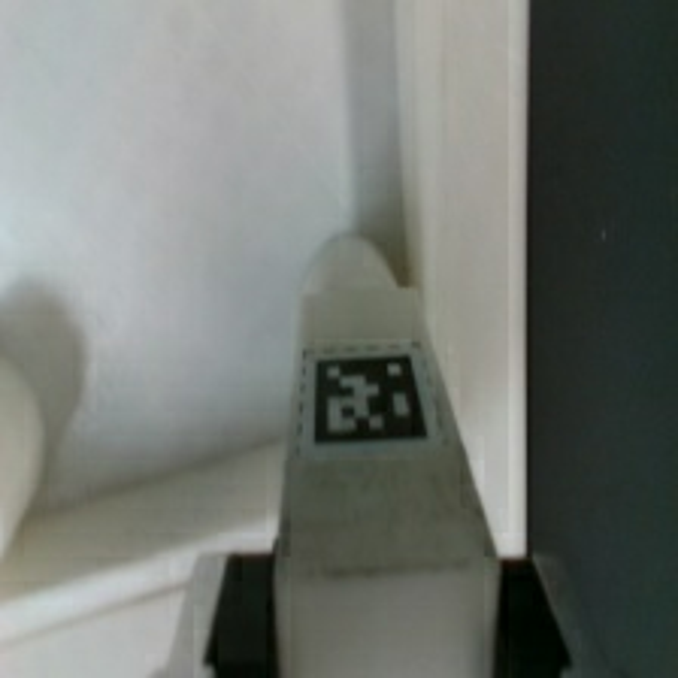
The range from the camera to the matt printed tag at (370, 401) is 0.086 meters.
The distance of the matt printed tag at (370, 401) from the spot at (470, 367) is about 0.053 meters.
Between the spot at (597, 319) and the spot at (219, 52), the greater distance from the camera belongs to the spot at (597, 319).
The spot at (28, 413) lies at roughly 0.146 meters from the camera.
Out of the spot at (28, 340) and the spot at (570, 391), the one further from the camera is the spot at (570, 391).
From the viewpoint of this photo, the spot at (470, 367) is 0.130 meters away.
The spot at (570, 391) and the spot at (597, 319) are 0.016 meters apart.
